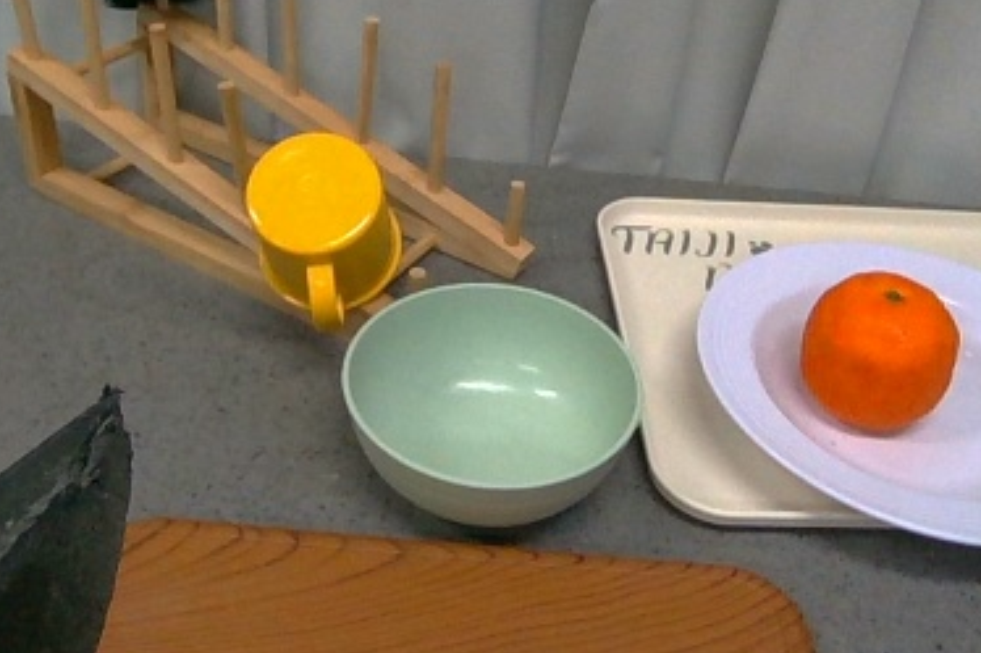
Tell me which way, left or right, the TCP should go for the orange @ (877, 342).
Right, I think.

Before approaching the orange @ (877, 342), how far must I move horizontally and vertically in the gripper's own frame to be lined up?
Go 18.7cm right and 21.6cm down.

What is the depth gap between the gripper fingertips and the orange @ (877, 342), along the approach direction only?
32.6cm forward.

